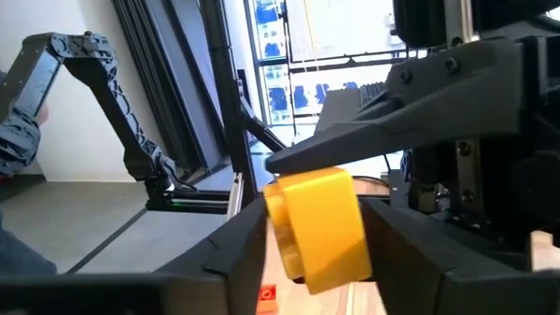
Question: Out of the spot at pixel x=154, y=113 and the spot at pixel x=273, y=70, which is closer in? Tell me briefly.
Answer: Pretty sure it's the spot at pixel x=154, y=113.

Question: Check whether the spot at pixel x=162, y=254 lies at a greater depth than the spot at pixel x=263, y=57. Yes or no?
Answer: No.

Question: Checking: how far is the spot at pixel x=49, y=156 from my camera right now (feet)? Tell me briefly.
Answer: It's roughly 10.1 ft from the lens.

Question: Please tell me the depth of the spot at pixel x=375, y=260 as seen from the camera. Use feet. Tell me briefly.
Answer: Looks like 0.3 ft.

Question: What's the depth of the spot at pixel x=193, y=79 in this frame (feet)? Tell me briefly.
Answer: The depth is 9.2 ft.

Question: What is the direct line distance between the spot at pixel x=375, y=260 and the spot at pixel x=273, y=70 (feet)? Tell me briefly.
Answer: It comes to 11.8 ft.

